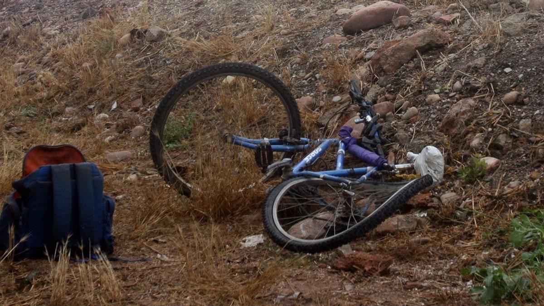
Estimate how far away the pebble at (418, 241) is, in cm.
327.1
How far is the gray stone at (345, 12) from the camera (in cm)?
634.4
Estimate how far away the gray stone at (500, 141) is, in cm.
398.6
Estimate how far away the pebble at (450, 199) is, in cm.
368.9
